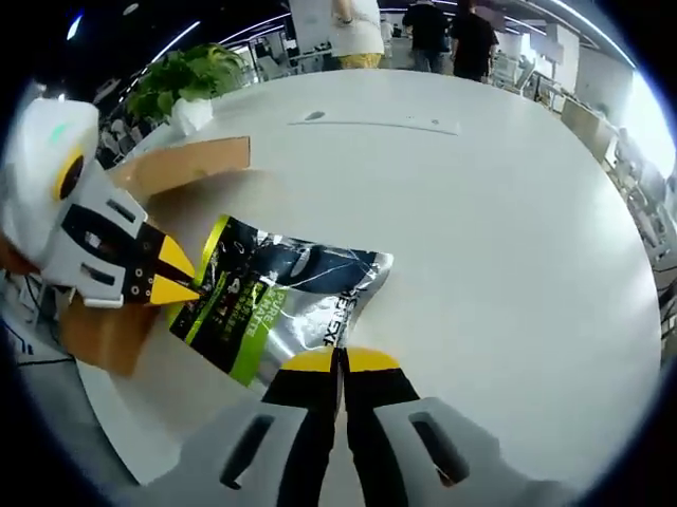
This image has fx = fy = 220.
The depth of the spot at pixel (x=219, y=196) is 0.249m.
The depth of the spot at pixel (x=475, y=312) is 0.127m.
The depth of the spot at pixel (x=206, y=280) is 0.169m.
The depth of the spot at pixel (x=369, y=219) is 0.189m.
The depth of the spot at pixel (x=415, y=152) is 0.244m.
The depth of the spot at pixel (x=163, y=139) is 0.636m.
